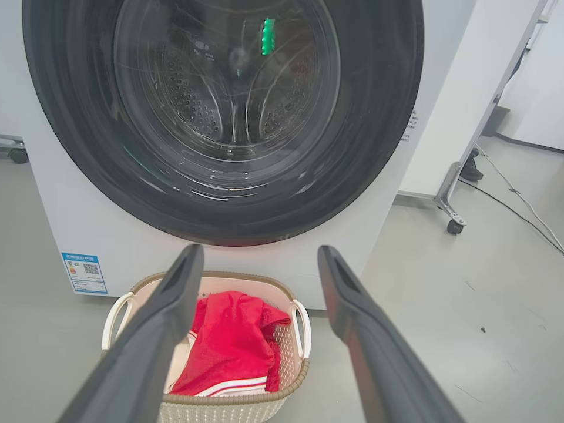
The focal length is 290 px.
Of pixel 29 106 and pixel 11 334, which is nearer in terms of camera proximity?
pixel 29 106

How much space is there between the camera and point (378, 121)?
0.388 metres

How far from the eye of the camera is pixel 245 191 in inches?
17.81

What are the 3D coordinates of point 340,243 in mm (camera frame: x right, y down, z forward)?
(108, 60, 538)

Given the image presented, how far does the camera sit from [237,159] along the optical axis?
0.470 m

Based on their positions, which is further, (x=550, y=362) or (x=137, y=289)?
(x=550, y=362)

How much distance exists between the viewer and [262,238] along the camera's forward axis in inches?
18.17

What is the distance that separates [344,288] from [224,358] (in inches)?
17.22

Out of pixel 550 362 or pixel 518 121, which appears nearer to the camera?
pixel 550 362

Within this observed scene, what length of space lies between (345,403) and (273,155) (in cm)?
45.1

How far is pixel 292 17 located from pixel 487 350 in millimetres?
787

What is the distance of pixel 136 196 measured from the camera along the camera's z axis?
42.0 centimetres

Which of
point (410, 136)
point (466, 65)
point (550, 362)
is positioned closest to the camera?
point (410, 136)

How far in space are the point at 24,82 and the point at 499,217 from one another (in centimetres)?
165.1

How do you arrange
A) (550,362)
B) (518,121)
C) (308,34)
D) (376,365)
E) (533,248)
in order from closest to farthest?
(376,365) → (308,34) → (550,362) → (533,248) → (518,121)

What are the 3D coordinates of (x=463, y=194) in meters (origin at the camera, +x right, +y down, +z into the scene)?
(0.913, -0.083, 1.492)

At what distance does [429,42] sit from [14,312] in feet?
2.733

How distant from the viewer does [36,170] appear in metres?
0.419

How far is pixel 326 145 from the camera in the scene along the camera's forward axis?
1.370ft

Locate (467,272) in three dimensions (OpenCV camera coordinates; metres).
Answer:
(0.582, 0.193, 0.914)

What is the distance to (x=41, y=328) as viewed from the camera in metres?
0.498

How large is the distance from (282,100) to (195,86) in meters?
0.127

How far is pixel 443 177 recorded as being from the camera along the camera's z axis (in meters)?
1.157
